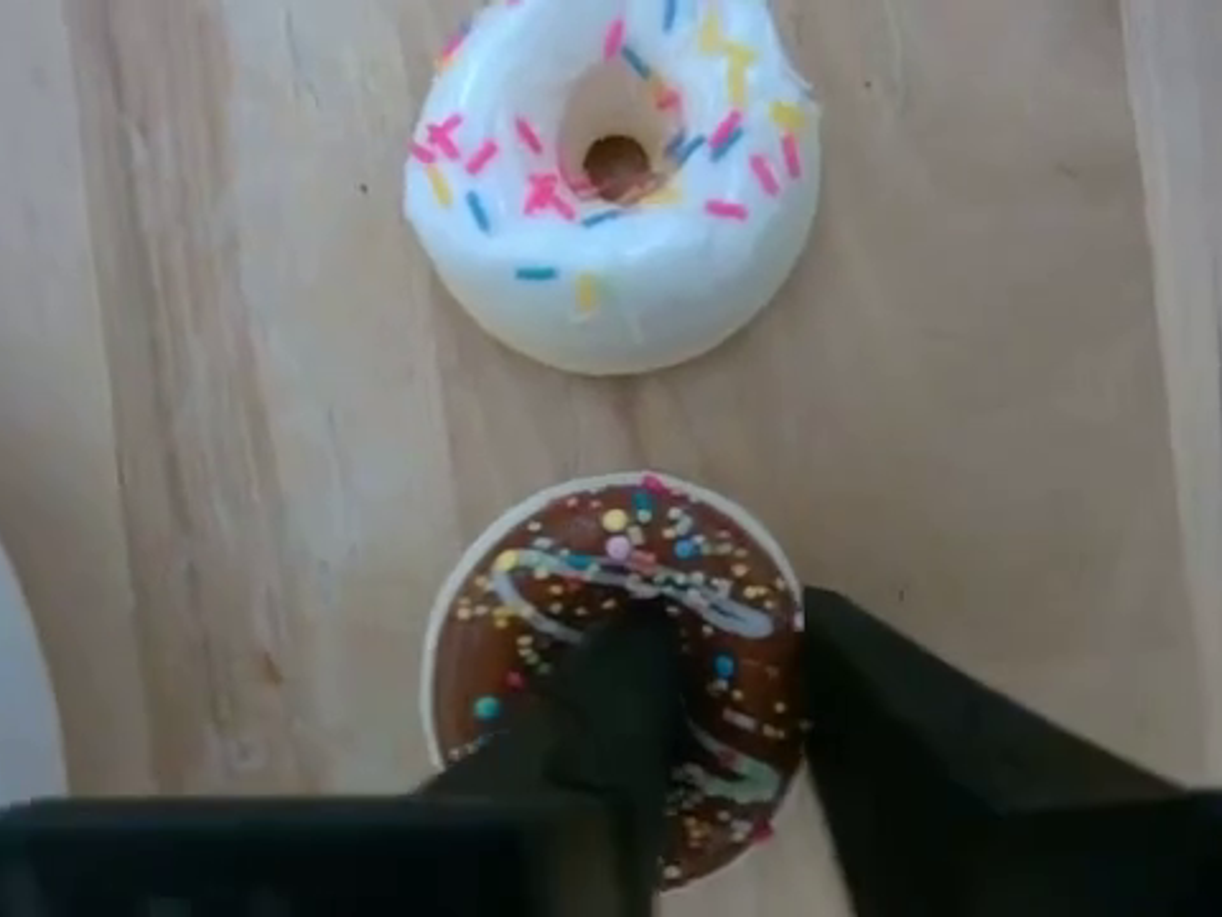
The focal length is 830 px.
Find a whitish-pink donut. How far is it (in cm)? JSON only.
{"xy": [609, 179], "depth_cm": 9.9}
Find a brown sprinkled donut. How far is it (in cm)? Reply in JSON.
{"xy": [752, 683], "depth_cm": 9.3}
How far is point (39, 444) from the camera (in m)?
0.12
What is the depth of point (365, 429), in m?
0.11
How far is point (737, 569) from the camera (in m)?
0.09
